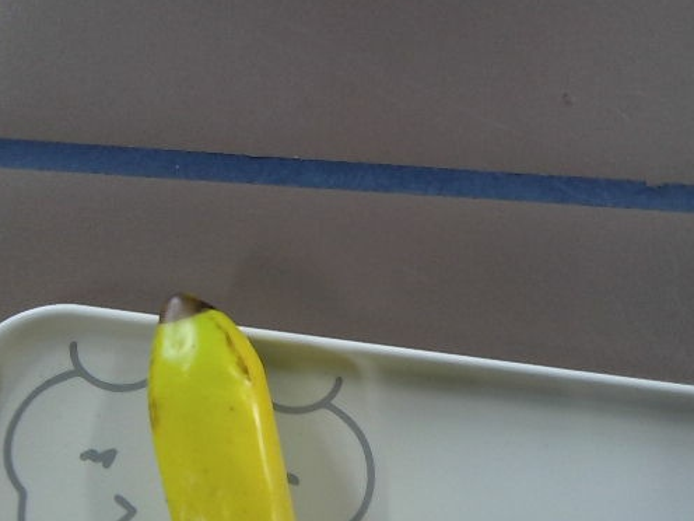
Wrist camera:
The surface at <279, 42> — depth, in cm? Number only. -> 22.4
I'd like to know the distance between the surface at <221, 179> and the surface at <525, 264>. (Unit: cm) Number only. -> 10.5
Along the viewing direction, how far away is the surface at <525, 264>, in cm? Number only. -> 21.6
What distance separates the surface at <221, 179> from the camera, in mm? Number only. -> 217
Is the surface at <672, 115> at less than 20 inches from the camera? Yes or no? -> yes
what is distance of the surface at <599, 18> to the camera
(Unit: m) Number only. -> 0.230
